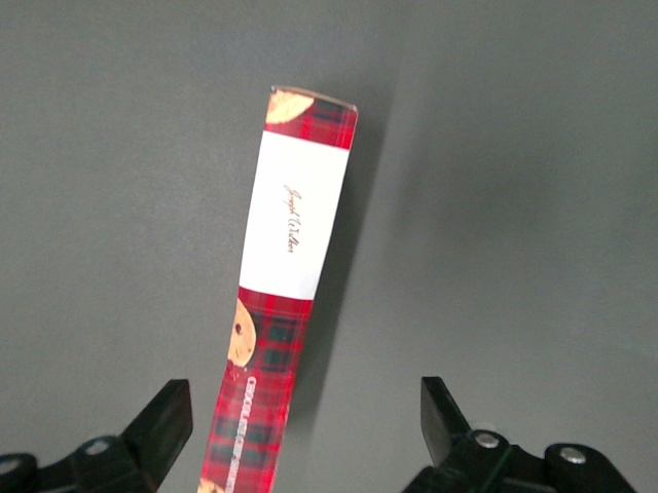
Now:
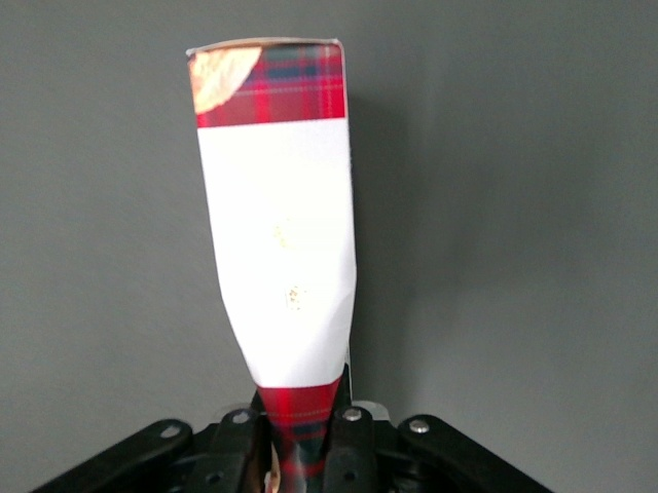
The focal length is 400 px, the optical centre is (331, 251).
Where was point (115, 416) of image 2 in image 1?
[61, 326]
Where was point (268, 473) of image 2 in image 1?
moved
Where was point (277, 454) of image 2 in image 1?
moved
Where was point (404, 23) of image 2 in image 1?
[295, 15]
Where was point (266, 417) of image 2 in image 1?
on the gripper
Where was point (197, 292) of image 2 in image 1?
[132, 221]
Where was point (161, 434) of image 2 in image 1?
on the gripper
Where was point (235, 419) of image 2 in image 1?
on the gripper
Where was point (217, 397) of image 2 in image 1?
[148, 310]
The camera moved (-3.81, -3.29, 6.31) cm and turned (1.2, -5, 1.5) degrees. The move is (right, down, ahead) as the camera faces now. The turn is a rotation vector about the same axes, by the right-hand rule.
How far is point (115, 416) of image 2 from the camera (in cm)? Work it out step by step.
Same point in image 1: (61, 326)
Lens distortion: small
Without the rotation = (61, 326) rotated by (-1.2, 5, -1.5) degrees = (110, 337)
Disparity in y = 337 - 416 = -79 px
Pixels from centre = 337 - 251 = 86 px
Depth = (focal length * move down - pixels from centre * move ahead) / disparity = (400 * (-3.29) - 86 * 6.31) / (-79) = (-1316 - 542.66) / (-79) = -1858.66 / (-79) = 23.5 cm
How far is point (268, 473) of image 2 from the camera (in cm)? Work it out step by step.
Same point in image 1: it moved, so can't triangulate
Depth ≈ 12.7 cm
